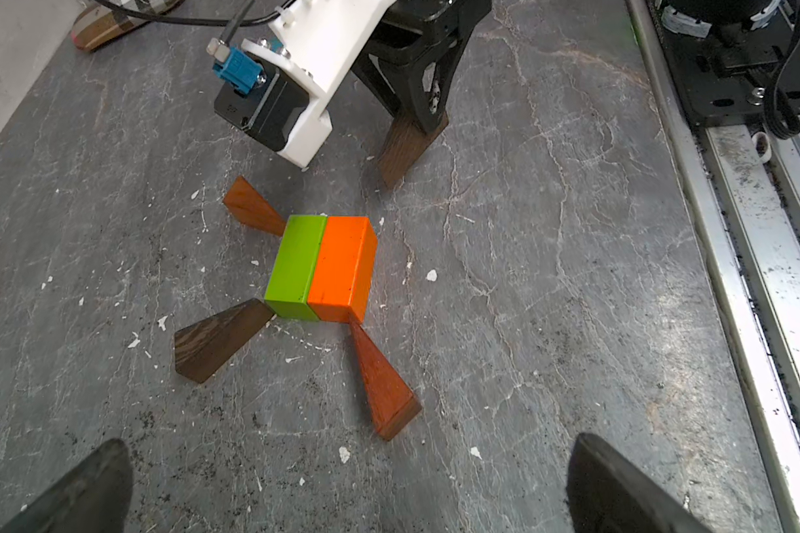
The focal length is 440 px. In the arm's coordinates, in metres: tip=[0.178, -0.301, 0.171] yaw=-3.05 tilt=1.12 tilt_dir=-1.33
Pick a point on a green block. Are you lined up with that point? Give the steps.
Green block: at (304, 226)
Where the gripper would land if lowered vertically: (449, 518)
Gap right in the picture ≈ -0.071 m
Gap up in the picture ≈ 0.157 m
Picture right, in the arm's axes = (cos(yaw), sin(yaw)) = (cos(-3.05), sin(-3.05)) = (-0.996, -0.091)
Picture up, in the arm's axes = (-sin(yaw), cos(yaw)) = (0.091, -0.996)
Move = gap right × picture right + gap up × picture up = -0.071 × (-0.996, -0.091) + 0.157 × (0.091, -0.996) = (0.085, -0.150) m
New position = tip + move = (0.178, -0.301) + (0.085, -0.150) = (0.263, -0.451) m
Length of the move = √(0.085² + (-0.150)²) = 0.172 m
Lined up (within 0.02 m)? 0.172 ≥ 0.02, so no
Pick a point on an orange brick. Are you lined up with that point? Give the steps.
Orange brick: at (348, 248)
Where the gripper would land if lowered vertically: (449, 518)
Gap right in the picture ≈ -0.041 m
Gap up in the picture ≈ 0.135 m
Picture right, in the arm's axes = (cos(yaw), sin(yaw)) = (cos(-3.05), sin(-3.05)) = (-0.996, -0.091)
Picture up, in the arm's axes = (-sin(yaw), cos(yaw)) = (0.091, -0.996)
Move = gap right × picture right + gap up × picture up = -0.041 × (-0.996, -0.091) + 0.135 × (0.091, -0.996) = (0.053, -0.131) m
New position = tip + move = (0.178, -0.301) + (0.053, -0.131) = (0.231, -0.432) m
Length of the move = √(0.053² + (-0.131)²) = 0.141 m
Lined up (within 0.02 m)? 0.141 ≥ 0.02, so no
